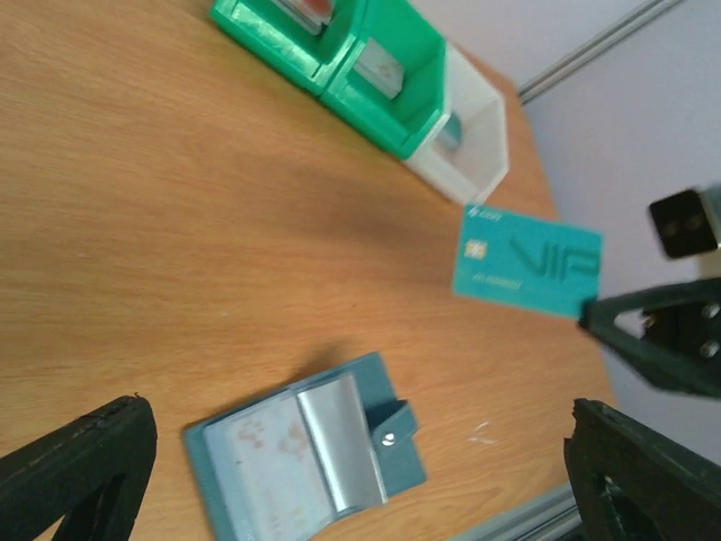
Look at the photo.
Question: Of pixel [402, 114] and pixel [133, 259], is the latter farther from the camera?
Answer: no

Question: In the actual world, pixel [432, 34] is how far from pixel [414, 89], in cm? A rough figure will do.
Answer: 7 cm

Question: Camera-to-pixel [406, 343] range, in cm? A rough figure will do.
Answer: 43 cm

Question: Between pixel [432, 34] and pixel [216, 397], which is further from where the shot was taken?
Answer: pixel [432, 34]

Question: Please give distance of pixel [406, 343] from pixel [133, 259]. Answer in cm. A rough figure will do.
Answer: 26 cm

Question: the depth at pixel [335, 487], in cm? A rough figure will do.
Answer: 32 cm

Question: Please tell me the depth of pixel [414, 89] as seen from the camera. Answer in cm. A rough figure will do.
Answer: 54 cm

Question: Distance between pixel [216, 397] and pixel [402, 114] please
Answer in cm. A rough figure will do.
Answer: 38 cm

